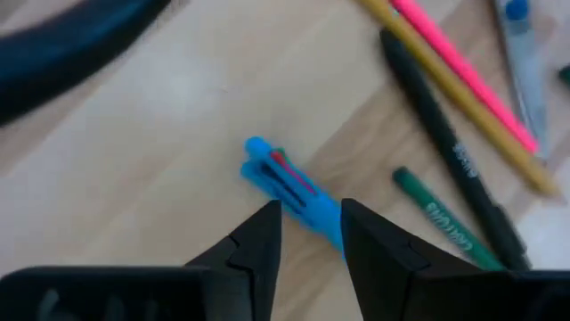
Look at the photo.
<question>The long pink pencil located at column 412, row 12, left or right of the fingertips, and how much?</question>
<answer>48 mm right</answer>
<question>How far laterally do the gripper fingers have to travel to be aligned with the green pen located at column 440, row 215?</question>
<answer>63 mm right</answer>
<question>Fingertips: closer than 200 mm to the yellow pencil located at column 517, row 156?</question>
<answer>yes</answer>
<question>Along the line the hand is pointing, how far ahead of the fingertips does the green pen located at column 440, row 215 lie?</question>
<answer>approx. 24 mm</answer>
